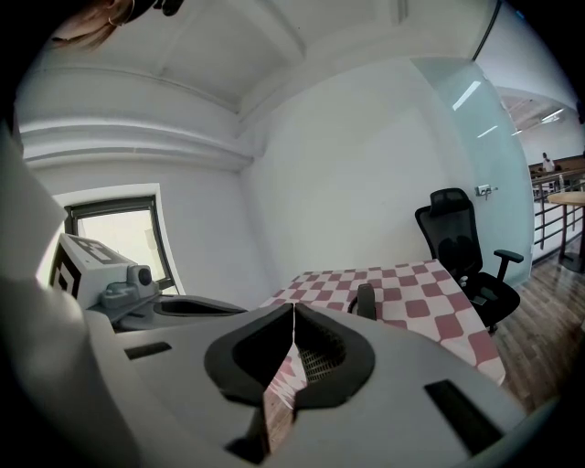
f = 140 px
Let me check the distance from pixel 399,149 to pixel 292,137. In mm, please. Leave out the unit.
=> 1044
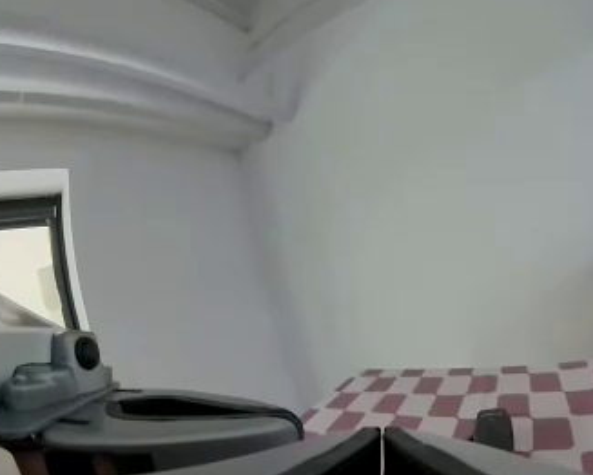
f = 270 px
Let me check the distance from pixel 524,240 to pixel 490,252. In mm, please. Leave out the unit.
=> 154
